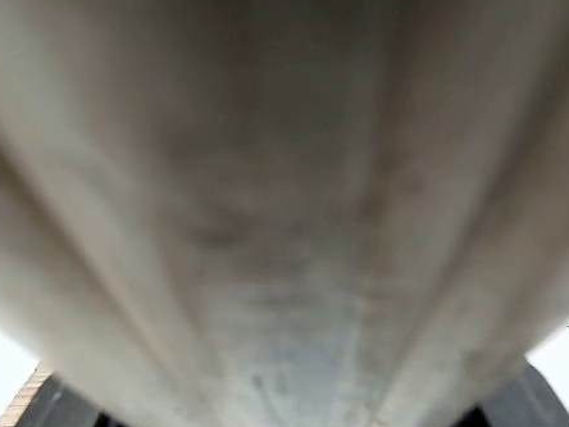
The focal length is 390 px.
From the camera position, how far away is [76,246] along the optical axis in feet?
0.157

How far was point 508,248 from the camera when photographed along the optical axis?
1.87 inches

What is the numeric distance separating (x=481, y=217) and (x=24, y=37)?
0.051 meters

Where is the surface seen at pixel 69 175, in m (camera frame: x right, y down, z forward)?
(-0.024, -0.004, 0.044)

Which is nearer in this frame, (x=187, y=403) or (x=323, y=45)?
(x=323, y=45)

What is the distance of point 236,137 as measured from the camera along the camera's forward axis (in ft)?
0.134

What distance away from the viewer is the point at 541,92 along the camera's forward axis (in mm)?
41

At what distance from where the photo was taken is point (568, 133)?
0.043 meters

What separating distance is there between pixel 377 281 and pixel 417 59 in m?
0.025

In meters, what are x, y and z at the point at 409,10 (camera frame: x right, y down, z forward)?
(0.011, -0.018, 0.037)

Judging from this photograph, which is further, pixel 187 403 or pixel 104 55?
pixel 187 403

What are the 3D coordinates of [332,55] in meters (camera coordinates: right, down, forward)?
(0.005, -0.015, 0.038)

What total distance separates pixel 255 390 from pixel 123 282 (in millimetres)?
25

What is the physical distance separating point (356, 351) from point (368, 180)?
25 mm

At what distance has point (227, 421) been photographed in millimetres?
60

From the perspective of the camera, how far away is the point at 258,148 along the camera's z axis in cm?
4.2

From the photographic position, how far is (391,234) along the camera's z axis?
0.046 m

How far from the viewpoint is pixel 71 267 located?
49 mm
